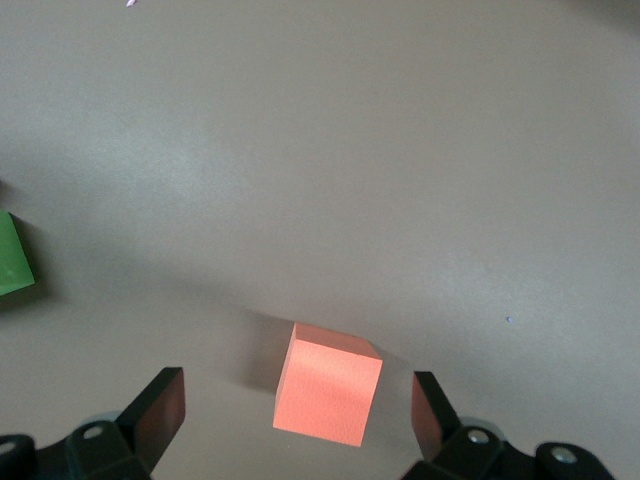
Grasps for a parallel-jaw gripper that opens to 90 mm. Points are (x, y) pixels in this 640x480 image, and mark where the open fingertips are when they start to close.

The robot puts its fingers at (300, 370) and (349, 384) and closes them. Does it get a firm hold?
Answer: No

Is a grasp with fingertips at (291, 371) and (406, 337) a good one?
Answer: No

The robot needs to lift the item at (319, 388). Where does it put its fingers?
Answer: [[271, 364], [378, 390]]

